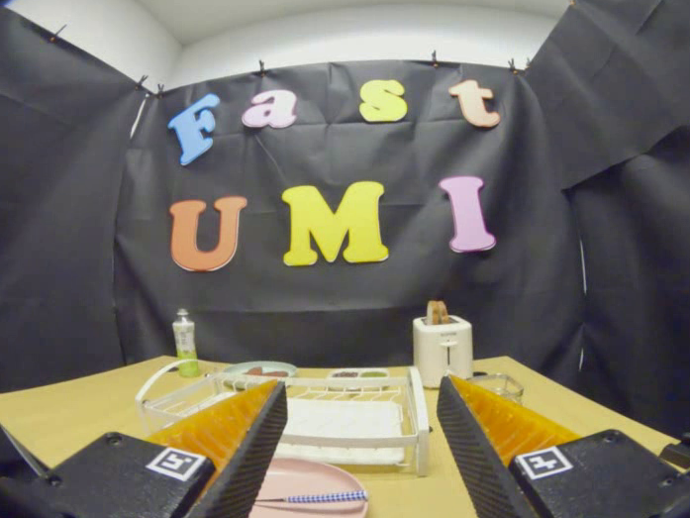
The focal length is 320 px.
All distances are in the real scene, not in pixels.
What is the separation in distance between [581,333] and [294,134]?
1357 millimetres

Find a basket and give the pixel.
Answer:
[168,389]

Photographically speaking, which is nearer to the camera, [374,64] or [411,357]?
[411,357]

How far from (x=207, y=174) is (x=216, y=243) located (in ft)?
1.019

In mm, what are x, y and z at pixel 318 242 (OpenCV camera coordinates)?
(-87, -63, 1039)

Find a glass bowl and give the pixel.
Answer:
(500, 384)

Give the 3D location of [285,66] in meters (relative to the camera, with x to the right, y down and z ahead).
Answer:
(-0.283, -0.986, 1.163)

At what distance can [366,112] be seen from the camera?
111.0 centimetres

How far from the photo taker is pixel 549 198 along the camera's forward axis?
972 millimetres

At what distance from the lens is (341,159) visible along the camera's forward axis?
1.083 meters

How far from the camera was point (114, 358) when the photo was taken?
3.042ft

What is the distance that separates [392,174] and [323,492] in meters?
1.046

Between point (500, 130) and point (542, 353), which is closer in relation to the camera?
point (542, 353)

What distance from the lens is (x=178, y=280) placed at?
3.379 ft

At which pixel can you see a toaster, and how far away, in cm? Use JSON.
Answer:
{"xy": [443, 348], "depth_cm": 63.5}

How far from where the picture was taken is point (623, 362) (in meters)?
0.637

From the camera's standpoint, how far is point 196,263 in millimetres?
1038

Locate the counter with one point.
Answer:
[416, 513]

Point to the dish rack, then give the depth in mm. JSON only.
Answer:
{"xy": [356, 409], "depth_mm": 499}

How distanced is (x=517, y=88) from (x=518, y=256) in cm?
86.6

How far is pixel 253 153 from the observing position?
1.095 meters

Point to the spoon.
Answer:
(315, 498)
